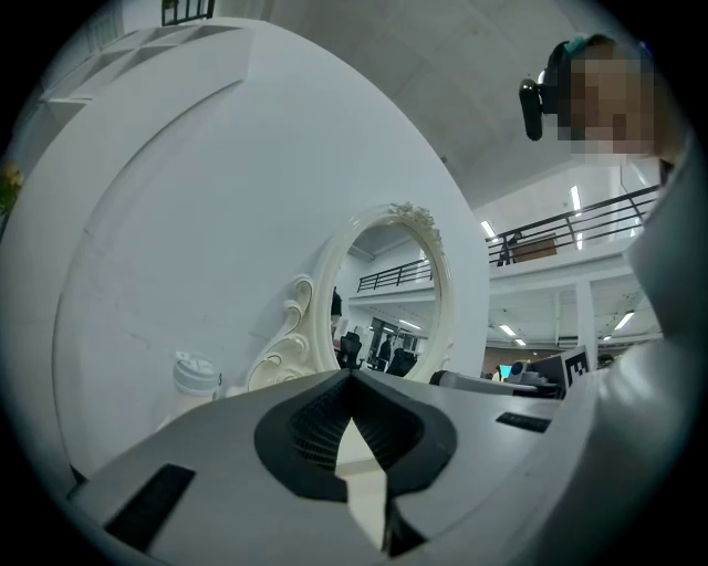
Is pixel (292, 326) nearer to the camera than pixel (492, 173), or the other way round?
(A) pixel (492, 173)
(B) pixel (292, 326)
Answer: (B)
Tell which is farther away: pixel (227, 332) or pixel (300, 269).
(A) pixel (300, 269)
(B) pixel (227, 332)
Answer: (A)
Let me know the depth of pixel (441, 185).
(A) 90.9cm
(B) 26.1cm
(C) 48.7cm
Answer: (A)
Quick one: pixel (490, 279) or pixel (485, 226), which is farther out from the camera?
(A) pixel (490, 279)
(B) pixel (485, 226)
Answer: (B)
Estimate the true distance between pixel (490, 279) and pixel (227, 332).
(A) 186.4cm
(B) 88.9cm
(C) 42.4cm
(D) 391.1cm
Answer: (D)
